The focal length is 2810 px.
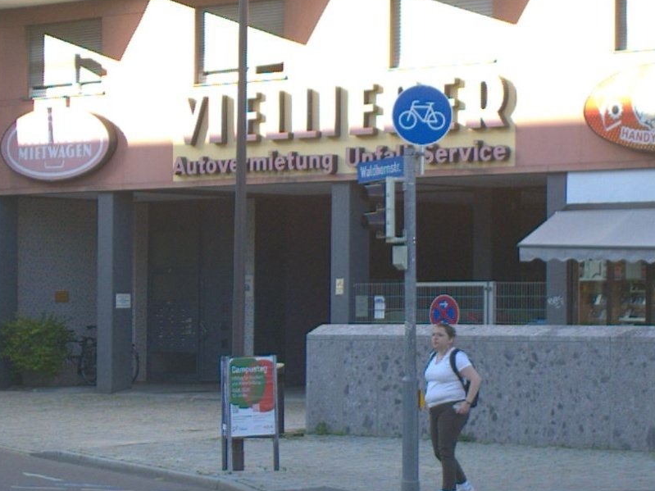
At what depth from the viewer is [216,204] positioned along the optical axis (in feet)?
157

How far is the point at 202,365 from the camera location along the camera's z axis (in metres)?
53.6

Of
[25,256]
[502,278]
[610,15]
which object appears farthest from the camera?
[25,256]

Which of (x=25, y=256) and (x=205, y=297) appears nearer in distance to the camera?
(x=25, y=256)

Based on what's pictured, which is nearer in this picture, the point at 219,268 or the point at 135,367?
the point at 135,367

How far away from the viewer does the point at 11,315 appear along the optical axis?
50.8 metres

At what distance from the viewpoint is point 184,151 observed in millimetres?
48342

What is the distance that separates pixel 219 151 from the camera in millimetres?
47630

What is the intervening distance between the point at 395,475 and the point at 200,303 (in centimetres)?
2277

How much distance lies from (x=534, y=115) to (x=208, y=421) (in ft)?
25.1

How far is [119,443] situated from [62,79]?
11117 mm

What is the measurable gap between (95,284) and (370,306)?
9.38 meters

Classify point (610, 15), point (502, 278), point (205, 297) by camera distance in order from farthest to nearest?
point (205, 297) → point (502, 278) → point (610, 15)

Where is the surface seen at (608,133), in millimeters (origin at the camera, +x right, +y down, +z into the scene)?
(4151, -1646, 42008)

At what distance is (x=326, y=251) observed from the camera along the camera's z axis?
52.7 meters

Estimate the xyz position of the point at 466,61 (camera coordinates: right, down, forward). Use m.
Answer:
(2.16, -2.86, 44.16)

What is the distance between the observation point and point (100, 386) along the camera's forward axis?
51.4m

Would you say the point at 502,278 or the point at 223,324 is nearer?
the point at 502,278

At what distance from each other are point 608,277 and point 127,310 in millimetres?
11672

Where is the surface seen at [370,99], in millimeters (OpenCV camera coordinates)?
(692, -2325, 45383)

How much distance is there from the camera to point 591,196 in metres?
42.4

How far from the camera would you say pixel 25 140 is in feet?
168

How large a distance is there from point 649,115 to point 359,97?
594 cm
